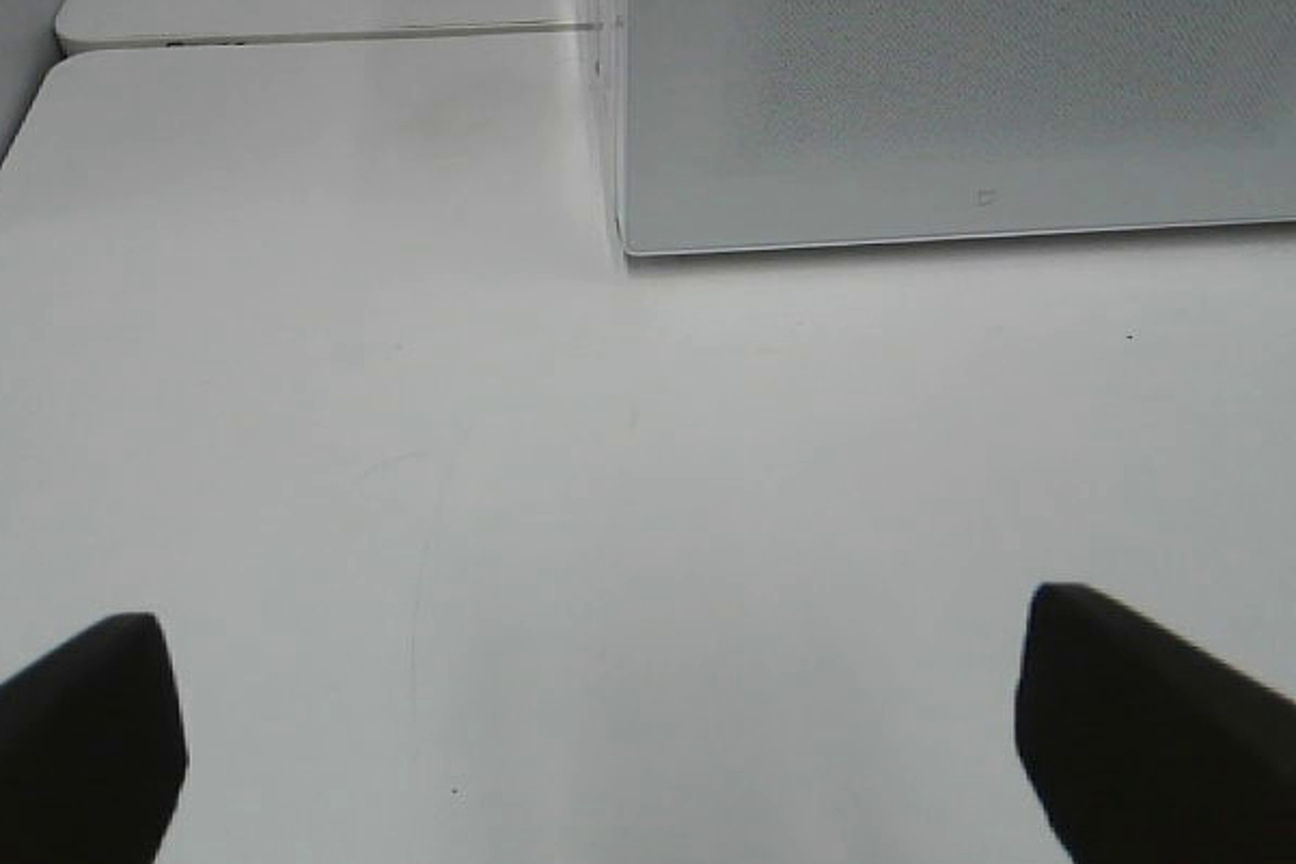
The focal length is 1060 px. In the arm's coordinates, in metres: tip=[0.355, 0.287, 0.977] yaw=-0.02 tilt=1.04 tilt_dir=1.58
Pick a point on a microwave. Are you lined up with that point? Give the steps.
Microwave: at (790, 104)
Going straight down, the gripper lands: below the picture
Offset right in the picture ≈ 0.078 m
Offset up in the picture ≈ 0.357 m
Picture right, in the arm's axes = (cos(yaw), sin(yaw)) = (cos(-0.02), sin(-0.02)) = (1.000, -0.020)
Picture up, in the arm's axes = (-sin(yaw), cos(yaw)) = (0.020, 1.000)
Move = offset right * picture right + offset up * picture up = 0.078 * (1.000, -0.020) + 0.357 * (0.020, 1.000) = (0.085, 0.355) m
Goal = tip + move = (0.355, 0.287) + (0.085, 0.355) = (0.440, 0.642) m
Length of the move = sqrt(0.085^2 + 0.355^2) = 0.365 m
Lined up (within 0.02 m)? 0.365 >= 0.02, so no
